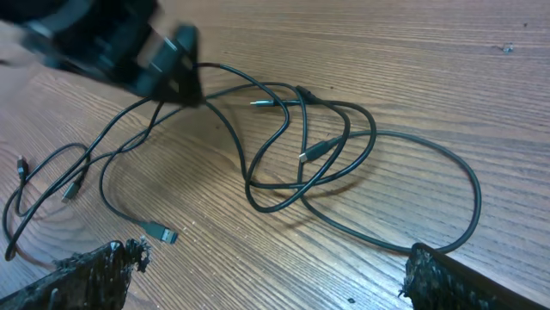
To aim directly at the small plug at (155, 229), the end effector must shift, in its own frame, down.
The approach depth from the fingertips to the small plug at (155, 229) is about 16.6 centimeters.
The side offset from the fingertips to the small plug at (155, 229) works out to 12.7 centimeters left.
